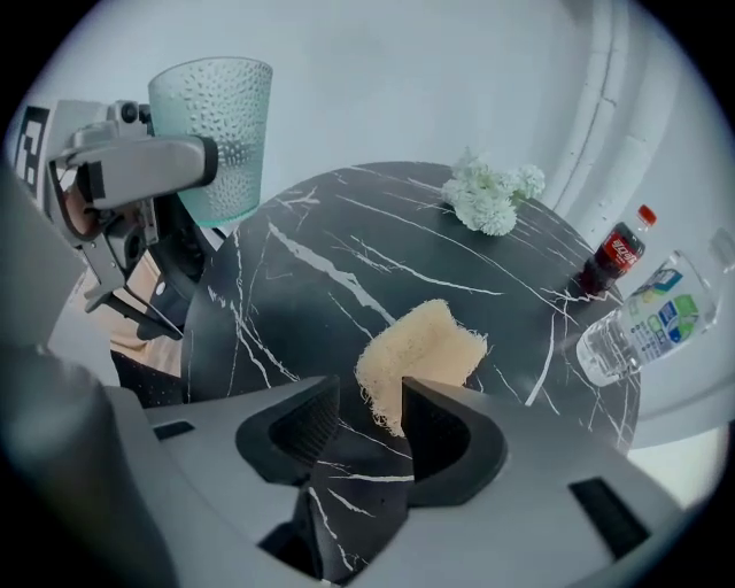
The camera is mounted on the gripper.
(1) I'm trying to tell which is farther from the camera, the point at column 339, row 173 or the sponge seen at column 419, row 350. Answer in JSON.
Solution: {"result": "point at column 339, row 173"}
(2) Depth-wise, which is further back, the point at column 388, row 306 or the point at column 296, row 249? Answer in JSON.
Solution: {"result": "point at column 296, row 249"}
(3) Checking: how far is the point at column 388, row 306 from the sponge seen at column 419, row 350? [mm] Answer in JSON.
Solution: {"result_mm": 60}
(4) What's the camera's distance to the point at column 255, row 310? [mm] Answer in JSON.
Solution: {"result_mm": 171}
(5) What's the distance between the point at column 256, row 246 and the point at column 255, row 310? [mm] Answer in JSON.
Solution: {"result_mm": 125}
